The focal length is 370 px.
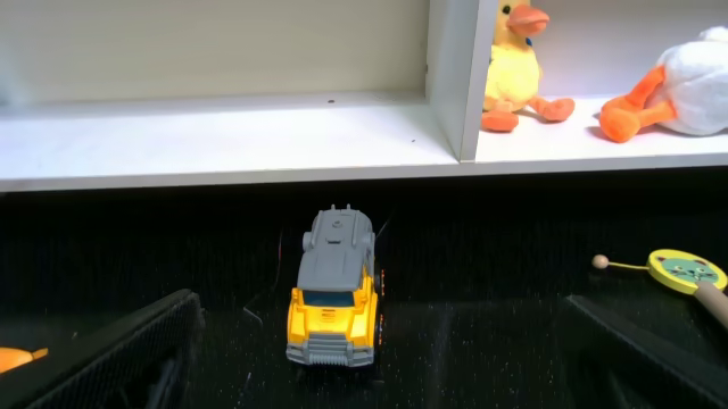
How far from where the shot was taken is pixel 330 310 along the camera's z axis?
0.773 feet

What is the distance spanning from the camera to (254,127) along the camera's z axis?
37.3cm

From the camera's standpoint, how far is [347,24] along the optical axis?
41.3 cm

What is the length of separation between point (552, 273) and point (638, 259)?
0.281ft

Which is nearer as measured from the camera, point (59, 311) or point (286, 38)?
point (59, 311)

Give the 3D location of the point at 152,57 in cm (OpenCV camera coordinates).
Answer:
(-24.2, -17.6, 43.5)

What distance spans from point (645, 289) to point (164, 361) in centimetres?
35.8

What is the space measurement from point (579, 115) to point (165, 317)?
1.359 feet

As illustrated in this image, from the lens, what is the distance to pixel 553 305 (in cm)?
29.0

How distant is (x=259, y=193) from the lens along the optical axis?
1.433 feet

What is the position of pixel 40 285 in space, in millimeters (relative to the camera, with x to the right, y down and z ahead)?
(-281, 72, 325)

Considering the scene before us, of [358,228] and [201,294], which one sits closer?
[358,228]

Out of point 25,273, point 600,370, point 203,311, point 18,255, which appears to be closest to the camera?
point 600,370

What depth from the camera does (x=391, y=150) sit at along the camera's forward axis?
324 millimetres

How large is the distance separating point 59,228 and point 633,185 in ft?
2.14

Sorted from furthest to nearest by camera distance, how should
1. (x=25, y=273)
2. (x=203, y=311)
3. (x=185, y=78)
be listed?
(x=185, y=78)
(x=25, y=273)
(x=203, y=311)

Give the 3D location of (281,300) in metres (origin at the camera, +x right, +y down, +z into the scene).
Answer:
(-0.061, 0.078, 0.303)

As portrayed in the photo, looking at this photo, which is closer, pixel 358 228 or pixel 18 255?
pixel 358 228

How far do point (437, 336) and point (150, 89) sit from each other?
0.44m

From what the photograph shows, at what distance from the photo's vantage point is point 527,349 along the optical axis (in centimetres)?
25.9

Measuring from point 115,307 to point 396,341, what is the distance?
23.1 cm

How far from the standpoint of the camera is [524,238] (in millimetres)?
359

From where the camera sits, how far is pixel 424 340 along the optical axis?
268 mm
